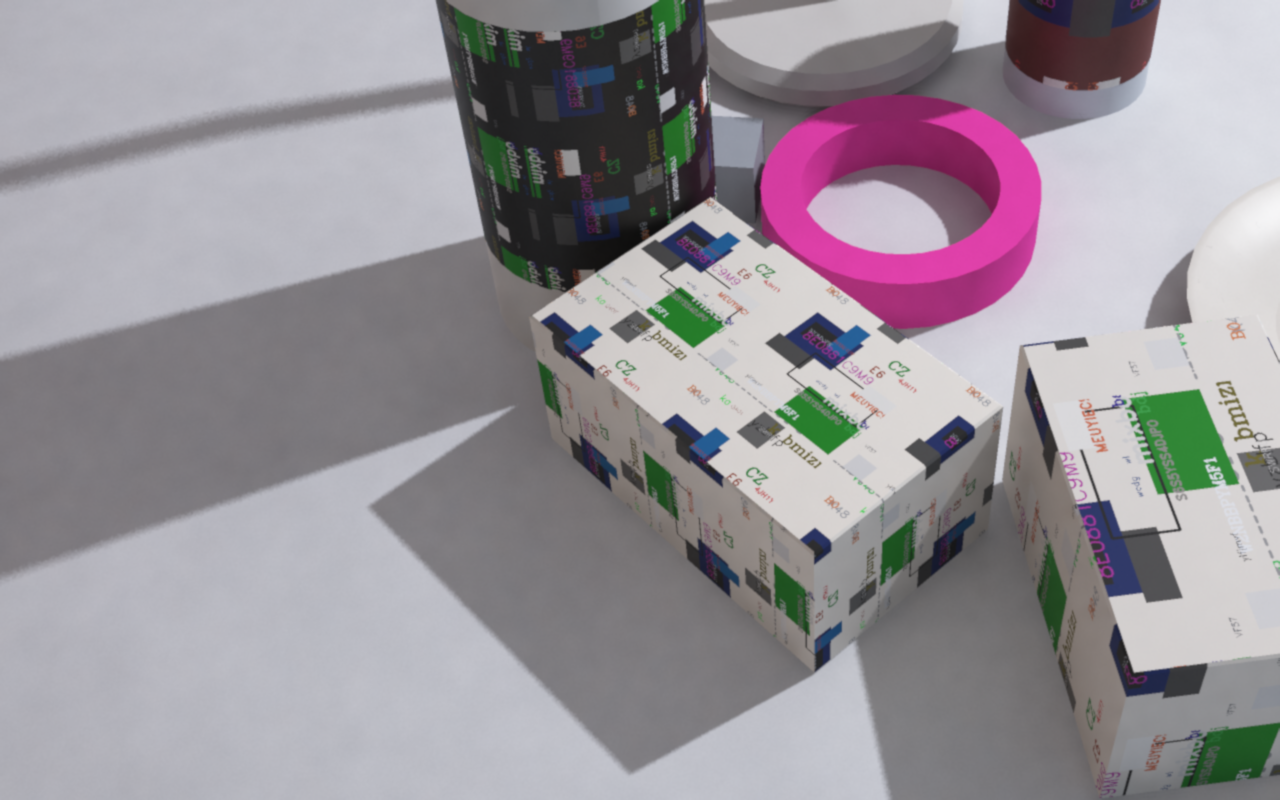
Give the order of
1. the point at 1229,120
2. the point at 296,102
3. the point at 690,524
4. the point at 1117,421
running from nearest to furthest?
the point at 1117,421 → the point at 690,524 → the point at 1229,120 → the point at 296,102

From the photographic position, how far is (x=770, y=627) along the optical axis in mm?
553

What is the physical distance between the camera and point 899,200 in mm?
684

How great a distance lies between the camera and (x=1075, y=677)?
20.44 inches

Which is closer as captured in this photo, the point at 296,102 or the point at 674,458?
the point at 674,458

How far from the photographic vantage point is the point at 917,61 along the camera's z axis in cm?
71.6

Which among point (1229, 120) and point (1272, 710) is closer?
point (1272, 710)

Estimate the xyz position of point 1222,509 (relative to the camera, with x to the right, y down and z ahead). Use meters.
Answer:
(0.167, 0.031, 0.488)

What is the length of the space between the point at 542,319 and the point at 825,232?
0.132m

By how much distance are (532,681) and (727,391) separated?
0.372 ft

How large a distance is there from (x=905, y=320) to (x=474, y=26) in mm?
203

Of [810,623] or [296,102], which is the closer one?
[810,623]

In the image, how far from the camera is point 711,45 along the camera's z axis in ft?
2.408

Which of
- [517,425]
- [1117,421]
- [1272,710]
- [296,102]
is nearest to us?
[1272,710]

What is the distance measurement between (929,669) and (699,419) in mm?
109

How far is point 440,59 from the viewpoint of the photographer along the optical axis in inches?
30.20

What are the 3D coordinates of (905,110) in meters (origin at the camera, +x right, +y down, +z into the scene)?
(0.106, -0.116, 0.683)

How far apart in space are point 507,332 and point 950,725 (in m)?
0.231

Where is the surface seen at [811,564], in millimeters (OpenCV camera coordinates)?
(50, 48, 500)

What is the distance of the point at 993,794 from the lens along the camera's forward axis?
51.3cm

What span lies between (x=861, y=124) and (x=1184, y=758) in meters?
0.291

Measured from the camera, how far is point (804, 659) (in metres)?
0.545

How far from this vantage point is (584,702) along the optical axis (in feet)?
1.789
